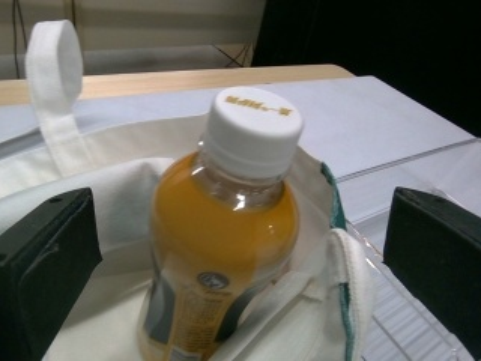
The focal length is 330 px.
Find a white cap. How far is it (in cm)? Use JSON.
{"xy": [254, 124], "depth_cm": 9.3}
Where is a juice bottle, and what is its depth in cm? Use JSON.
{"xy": [223, 206], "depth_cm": 10.7}
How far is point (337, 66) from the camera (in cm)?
71.7
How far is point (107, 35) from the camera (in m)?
1.412
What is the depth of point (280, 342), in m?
0.143
